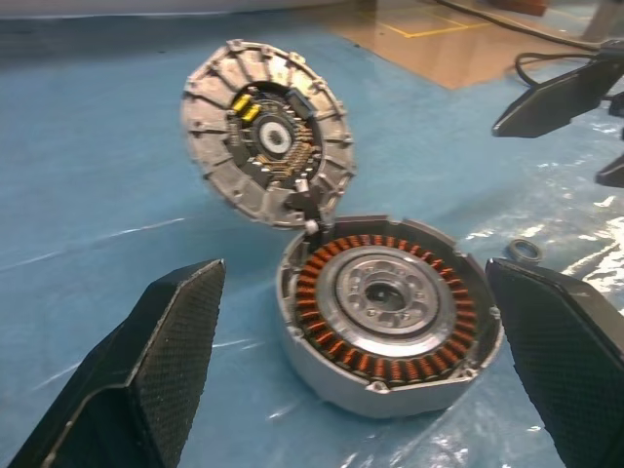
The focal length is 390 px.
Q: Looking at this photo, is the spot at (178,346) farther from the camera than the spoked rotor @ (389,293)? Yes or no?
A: no
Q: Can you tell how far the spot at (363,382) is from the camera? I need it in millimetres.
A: 130
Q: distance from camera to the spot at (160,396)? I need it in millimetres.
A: 65
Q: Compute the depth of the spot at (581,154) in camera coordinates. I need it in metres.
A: 0.334
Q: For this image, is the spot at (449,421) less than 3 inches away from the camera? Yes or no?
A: no
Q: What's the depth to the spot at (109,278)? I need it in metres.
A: 0.188
